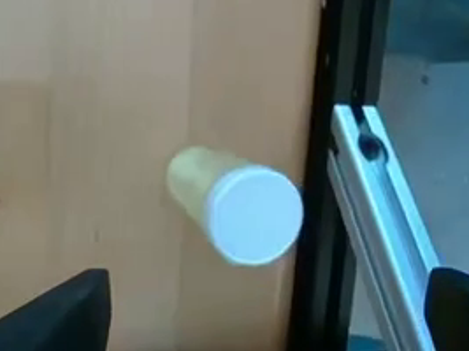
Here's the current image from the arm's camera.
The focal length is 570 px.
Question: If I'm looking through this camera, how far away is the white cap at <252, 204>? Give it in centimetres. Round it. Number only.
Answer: 15

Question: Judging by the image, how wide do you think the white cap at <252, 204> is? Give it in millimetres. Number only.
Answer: 26

